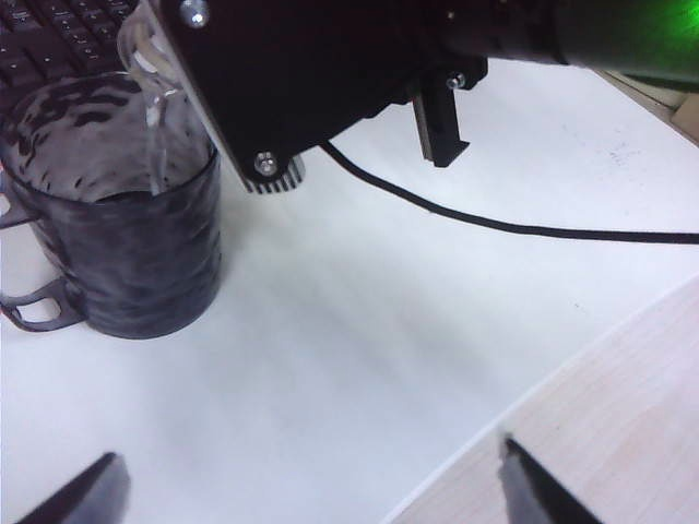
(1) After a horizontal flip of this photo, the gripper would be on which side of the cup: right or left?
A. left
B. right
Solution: A.
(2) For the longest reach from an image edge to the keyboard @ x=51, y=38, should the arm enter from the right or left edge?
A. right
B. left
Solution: A.
